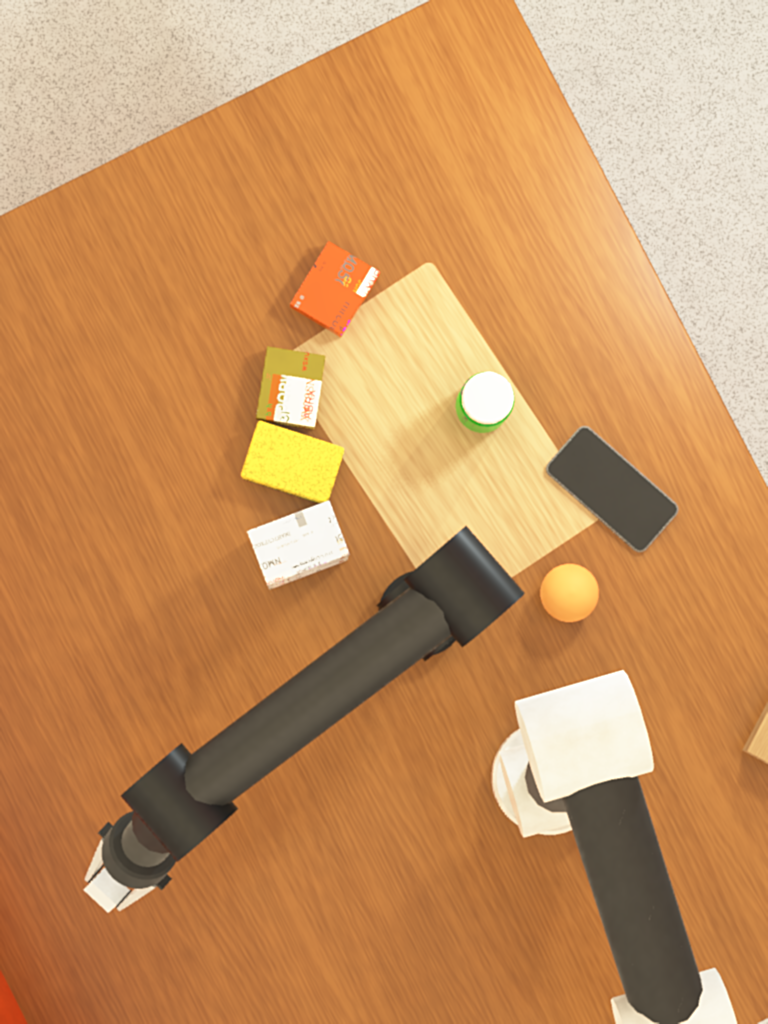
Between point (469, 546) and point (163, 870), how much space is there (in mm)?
486

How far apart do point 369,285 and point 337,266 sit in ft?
0.14

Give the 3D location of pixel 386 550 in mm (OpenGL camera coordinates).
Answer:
(3, -45, -3231)

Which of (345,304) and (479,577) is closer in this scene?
(479,577)

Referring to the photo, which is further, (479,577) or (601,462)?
(601,462)

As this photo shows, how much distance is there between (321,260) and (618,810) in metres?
0.89

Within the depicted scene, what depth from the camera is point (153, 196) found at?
3248 millimetres

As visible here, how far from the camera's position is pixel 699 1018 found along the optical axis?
8.853ft

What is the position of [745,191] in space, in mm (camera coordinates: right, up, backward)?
(525, 466, -4046)

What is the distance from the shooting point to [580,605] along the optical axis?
317.2 cm

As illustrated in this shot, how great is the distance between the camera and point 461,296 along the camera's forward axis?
3.25 metres

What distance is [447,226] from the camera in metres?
3.26

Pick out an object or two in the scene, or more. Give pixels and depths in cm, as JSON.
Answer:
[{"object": "jar", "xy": [484, 402], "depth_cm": 313.9}, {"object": "box", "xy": [290, 387], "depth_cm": 321.3}]

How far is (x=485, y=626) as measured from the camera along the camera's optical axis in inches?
99.03

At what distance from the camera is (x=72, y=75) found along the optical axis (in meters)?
4.03

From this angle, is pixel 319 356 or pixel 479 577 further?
pixel 319 356

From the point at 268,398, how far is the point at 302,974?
663mm

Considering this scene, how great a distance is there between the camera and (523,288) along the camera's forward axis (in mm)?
3254
